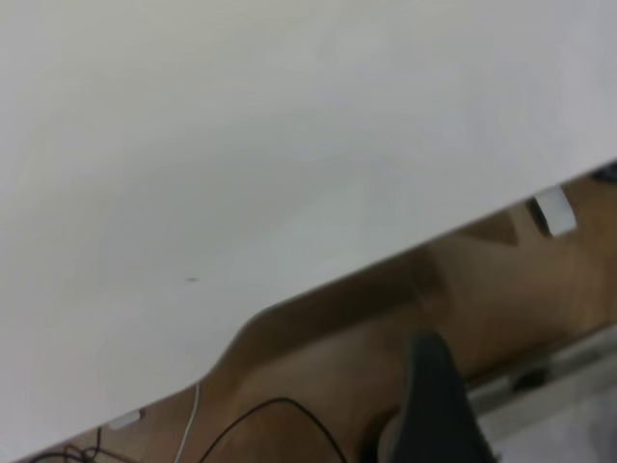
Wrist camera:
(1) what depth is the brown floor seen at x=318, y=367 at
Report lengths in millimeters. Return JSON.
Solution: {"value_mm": 1235}
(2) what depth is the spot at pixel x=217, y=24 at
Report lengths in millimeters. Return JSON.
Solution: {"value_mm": 403}
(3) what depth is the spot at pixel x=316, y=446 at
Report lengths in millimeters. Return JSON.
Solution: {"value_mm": 1205}
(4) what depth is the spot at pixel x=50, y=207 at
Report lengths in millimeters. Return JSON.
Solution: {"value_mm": 378}
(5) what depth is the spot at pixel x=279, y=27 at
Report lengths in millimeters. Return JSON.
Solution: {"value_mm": 402}
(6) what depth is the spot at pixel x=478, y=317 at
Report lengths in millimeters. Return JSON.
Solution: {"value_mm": 1263}
